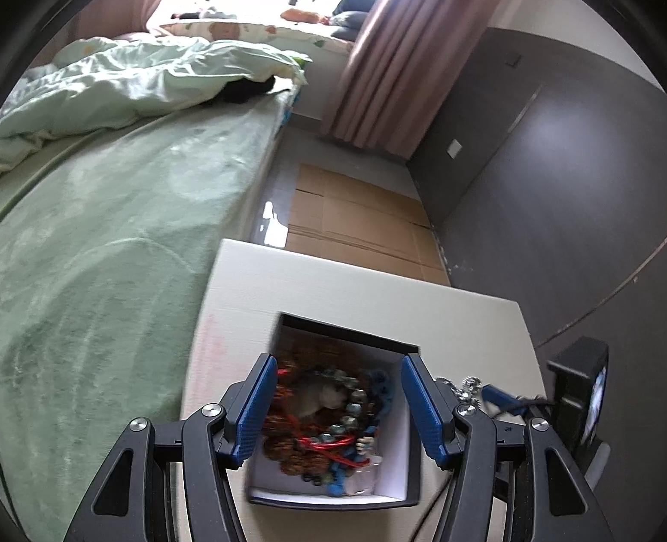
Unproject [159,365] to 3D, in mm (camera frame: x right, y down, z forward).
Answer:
(-132, 68, 159)

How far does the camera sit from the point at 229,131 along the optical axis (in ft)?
1.298

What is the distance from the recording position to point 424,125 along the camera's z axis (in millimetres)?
1335

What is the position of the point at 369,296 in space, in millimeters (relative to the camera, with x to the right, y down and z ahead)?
(37, 26, 266)

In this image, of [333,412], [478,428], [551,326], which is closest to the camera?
[478,428]

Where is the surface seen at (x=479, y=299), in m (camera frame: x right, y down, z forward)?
(0.201, 0.036, 0.325)

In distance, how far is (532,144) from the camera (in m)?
0.664

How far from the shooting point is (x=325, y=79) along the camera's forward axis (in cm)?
122.8

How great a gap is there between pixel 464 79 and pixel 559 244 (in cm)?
110.4

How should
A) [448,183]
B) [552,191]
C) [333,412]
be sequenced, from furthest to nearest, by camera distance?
1. [448,183]
2. [552,191]
3. [333,412]

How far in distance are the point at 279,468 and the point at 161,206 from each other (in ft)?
0.918

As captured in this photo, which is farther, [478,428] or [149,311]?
[149,311]

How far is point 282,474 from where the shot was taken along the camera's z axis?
0.449 ft

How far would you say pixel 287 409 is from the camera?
140mm

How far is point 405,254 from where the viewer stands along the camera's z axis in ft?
3.418

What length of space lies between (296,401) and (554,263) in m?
0.787

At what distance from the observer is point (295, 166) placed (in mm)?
1189

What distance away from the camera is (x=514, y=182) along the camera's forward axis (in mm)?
753

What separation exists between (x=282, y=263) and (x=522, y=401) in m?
0.280

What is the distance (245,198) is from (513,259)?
31.73 inches

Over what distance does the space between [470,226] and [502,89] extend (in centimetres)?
68.7

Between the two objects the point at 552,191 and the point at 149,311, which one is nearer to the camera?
the point at 149,311

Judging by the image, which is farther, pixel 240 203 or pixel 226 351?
pixel 240 203
